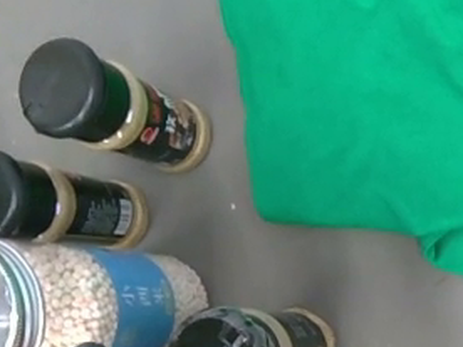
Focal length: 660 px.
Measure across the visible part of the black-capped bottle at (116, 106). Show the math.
True span ≈ 3.6 cm
Endpoints: (95, 146), (134, 75)
Span in the image = √((134 - 95)² + (146 - 75)²) = 81 px
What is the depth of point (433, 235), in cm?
31.4
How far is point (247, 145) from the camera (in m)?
0.347
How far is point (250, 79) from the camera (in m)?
0.349
